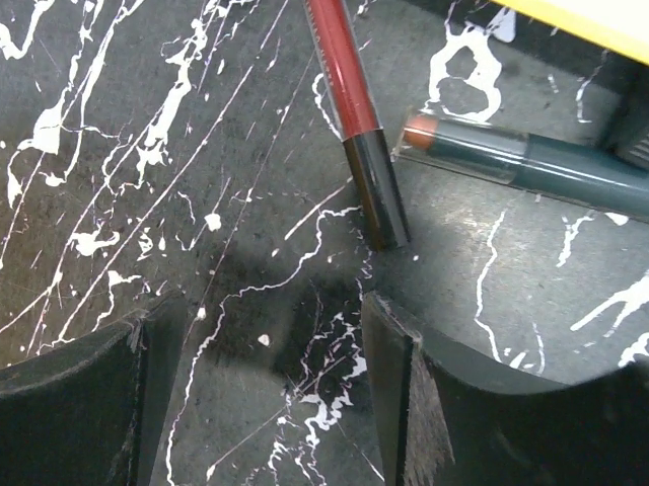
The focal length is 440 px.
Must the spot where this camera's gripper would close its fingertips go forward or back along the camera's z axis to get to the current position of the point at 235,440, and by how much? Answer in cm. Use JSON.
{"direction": "forward", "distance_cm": 2.2}

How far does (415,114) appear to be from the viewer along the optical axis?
140 millimetres

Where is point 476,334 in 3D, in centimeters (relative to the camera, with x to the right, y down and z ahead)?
(5.2, 3.2, 15.4)

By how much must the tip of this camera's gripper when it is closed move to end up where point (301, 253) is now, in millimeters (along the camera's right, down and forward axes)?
(10, -15, 12)

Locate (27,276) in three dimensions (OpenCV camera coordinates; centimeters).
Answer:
(-12.7, 1.4, 17.8)

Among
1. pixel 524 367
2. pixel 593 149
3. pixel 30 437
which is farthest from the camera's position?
pixel 524 367

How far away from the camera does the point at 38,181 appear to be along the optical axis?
0.173 meters

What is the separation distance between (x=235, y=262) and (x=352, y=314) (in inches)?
1.86

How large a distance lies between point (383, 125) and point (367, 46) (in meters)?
0.027

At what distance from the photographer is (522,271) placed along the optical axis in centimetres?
15.0

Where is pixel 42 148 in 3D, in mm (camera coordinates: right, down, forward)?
(-116, -39, 172)

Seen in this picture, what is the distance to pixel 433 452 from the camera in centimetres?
7.8

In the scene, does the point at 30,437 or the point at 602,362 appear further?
the point at 602,362

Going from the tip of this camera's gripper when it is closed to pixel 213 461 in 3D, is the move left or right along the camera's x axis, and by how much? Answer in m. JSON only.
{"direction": "left", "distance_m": 0.026}

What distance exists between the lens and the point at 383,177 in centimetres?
14.2

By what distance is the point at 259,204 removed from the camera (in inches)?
6.34

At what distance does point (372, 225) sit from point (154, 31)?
0.110 metres

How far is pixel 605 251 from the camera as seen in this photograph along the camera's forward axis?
0.146 m

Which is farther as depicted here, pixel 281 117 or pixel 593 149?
pixel 281 117

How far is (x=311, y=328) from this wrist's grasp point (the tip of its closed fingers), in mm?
23

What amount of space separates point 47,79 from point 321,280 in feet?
0.448

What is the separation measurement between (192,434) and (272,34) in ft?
0.514

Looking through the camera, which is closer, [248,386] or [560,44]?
[560,44]

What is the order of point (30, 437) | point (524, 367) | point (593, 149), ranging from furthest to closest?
point (524, 367), point (593, 149), point (30, 437)

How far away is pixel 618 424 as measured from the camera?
41 millimetres

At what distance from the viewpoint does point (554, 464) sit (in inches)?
1.96

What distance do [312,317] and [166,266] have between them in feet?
0.198
